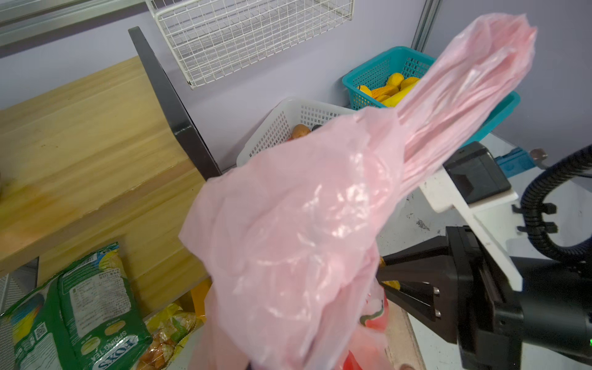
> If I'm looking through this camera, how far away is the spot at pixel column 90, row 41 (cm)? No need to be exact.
It's about 31 cm away.
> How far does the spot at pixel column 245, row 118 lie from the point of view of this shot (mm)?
It's roughly 544 mm from the lens.
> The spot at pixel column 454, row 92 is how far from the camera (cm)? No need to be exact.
That's 10 cm.
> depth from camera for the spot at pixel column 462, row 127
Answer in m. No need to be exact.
I'd estimate 0.10 m.
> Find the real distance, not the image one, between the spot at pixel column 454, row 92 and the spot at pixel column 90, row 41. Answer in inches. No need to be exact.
It comes to 18 in.
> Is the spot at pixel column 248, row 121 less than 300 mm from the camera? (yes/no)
No.
